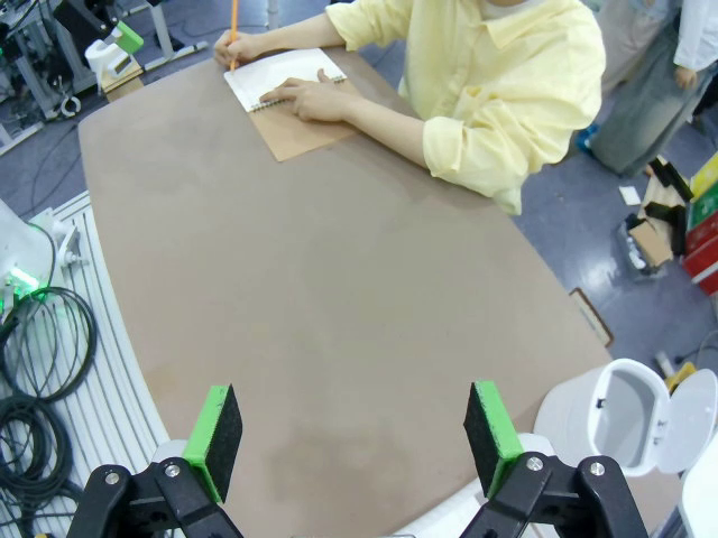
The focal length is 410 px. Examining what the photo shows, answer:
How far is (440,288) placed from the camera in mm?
567

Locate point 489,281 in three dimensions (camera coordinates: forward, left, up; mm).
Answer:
(578, -192, -6)

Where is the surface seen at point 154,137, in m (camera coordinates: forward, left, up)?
(0.648, 0.372, 0.256)

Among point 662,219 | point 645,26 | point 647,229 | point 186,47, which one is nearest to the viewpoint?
point 645,26

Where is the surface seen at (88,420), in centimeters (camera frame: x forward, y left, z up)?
(57.1, 47.2, -24.9)

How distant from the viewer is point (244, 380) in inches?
19.44

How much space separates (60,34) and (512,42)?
7.077 ft

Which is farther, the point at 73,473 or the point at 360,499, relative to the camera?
the point at 73,473

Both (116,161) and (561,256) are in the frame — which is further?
(561,256)

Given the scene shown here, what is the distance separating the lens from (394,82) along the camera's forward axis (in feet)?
6.601

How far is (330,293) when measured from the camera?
1.811ft

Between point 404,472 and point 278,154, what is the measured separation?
51.6 centimetres

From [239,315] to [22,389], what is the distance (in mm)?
513

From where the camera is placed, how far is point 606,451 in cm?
46.1

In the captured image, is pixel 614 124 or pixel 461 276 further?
pixel 614 124

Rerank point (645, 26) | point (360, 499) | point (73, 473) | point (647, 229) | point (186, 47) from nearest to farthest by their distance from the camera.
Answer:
1. point (360, 499)
2. point (73, 473)
3. point (645, 26)
4. point (647, 229)
5. point (186, 47)

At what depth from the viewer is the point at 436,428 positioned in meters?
0.486

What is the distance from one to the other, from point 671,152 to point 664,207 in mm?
813

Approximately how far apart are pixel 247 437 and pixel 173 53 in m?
2.468

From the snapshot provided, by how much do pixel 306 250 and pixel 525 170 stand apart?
0.363 metres

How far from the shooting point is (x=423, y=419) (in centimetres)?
49.1

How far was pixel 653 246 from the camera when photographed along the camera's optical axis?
1.597 metres

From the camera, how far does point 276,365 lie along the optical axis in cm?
50.5
